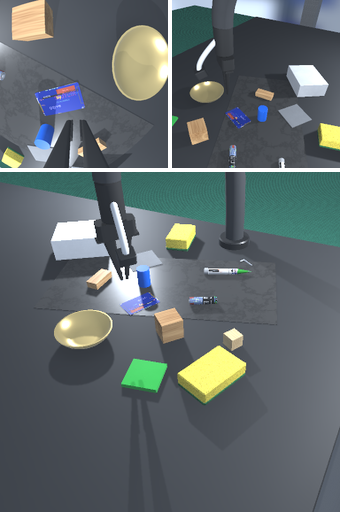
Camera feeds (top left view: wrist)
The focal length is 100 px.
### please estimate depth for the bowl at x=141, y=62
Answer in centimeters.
17.3 centimeters

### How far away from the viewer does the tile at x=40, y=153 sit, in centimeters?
24.3 centimeters

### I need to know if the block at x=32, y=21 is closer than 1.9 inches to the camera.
no

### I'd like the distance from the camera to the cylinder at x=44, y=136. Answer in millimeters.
172 millimeters

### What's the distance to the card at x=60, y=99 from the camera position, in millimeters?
188 millimeters

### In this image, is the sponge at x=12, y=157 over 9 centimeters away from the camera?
yes

